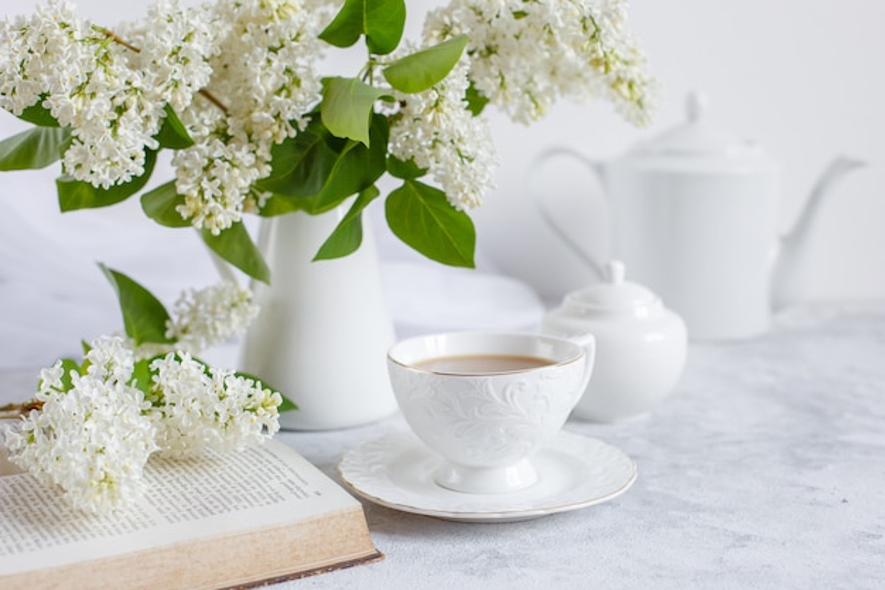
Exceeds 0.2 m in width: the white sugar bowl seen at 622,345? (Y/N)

N

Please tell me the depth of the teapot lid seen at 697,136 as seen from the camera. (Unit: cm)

Around 117.7 cm.

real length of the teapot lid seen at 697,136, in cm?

I'd say 8.8 cm.

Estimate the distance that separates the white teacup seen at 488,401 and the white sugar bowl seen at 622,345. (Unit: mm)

~177 mm

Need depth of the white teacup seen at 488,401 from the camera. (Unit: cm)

It's 80.1 cm away.

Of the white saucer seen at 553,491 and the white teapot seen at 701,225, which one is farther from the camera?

The white teapot is the farther one.

